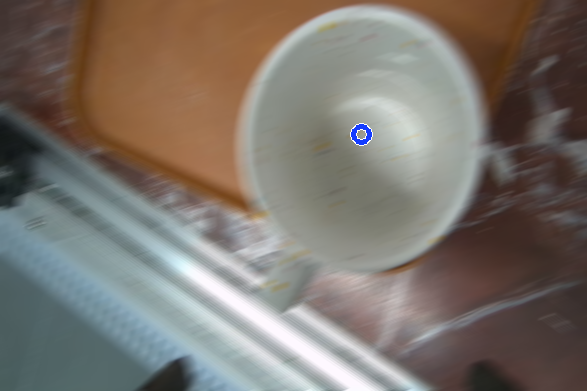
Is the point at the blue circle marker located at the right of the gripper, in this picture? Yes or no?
yes
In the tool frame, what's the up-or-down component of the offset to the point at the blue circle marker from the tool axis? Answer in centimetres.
up: 4.7 cm
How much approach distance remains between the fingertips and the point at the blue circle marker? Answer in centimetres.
12.5 cm
